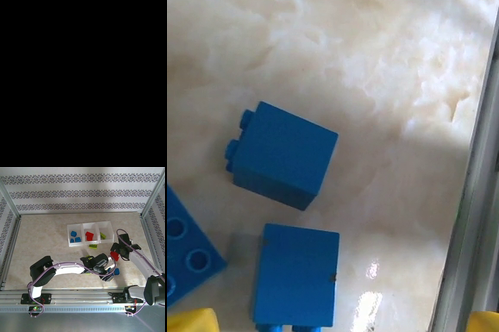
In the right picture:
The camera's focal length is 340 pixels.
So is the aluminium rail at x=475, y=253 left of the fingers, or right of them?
right
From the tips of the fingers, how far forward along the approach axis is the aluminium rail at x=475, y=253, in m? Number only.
0.099
